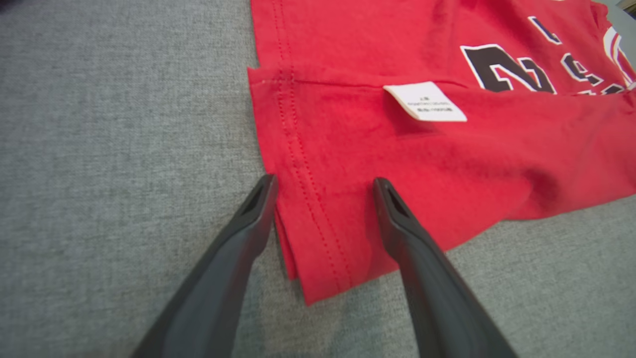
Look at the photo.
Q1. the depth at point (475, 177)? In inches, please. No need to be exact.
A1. 5 inches

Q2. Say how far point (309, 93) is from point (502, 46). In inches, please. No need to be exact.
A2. 6 inches

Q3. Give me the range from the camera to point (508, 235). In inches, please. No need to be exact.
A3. 5 inches

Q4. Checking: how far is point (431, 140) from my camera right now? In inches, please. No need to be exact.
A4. 5 inches

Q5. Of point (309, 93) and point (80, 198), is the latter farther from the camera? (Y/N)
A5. N

